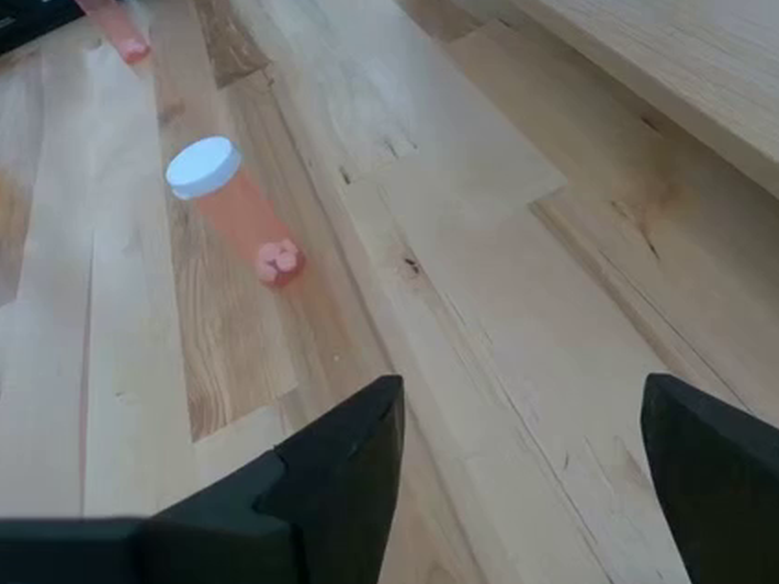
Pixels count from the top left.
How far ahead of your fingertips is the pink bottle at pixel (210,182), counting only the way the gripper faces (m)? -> Roughly 0.121 m.
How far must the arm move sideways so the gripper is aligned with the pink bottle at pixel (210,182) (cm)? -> Estimate: 10.6 cm left.
